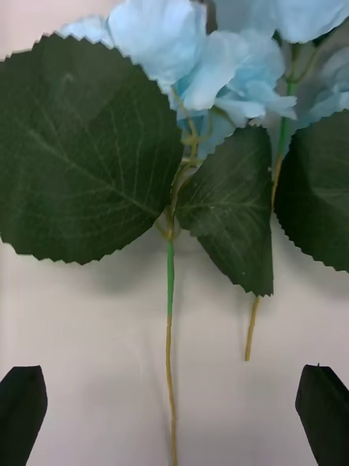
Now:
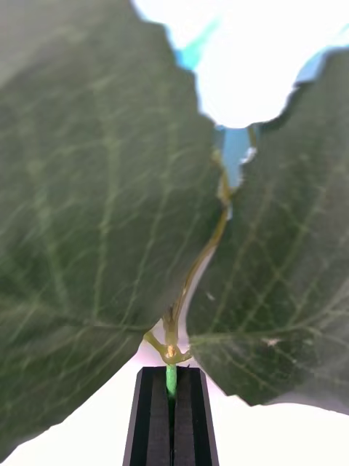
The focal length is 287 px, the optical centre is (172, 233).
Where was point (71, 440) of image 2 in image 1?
[69, 359]
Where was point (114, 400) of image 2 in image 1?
[107, 339]
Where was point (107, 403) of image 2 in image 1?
[102, 340]
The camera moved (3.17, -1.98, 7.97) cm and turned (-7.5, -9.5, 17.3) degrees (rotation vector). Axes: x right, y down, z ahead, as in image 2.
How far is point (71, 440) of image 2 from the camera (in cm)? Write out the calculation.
Match in image 1: (69, 359)
Lens distortion: small
Without the rotation = (69, 359) rotated by (7.5, 9.5, -17.3) degrees = (156, 329)
Disparity in y = 329 − 440 = -111 px
Pixels from centre = 329 − 233 = 96 px
Depth = (focal length × move down − pixels from centre × move ahead) ÷ disparity = (287 × (-1.98) − 96 × 7.97) ÷ (-111) = (-568.26 − 765.12) ÷ (-111) = -1333.38 ÷ (-111) = 12.0 cm
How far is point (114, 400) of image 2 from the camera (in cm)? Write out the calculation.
Match in image 1: (107, 339)
Lens distortion: small
Without the rotation = (107, 339) rotated by (7.5, 9.5, -17.3) degrees = (183, 304)
Disparity in y = 304 − 400 = -96 px
Pixels from centre = 304 − 233 = 71 px
Depth = (focal length × move down − pixels from centre × move ahead) ÷ disparity = (287 × (-1.98) − 71 × 7.97) ÷ (-96) = (-568.26 − 565.87) ÷ (-96) = -1134.13 ÷ (-96) = 11.8 cm
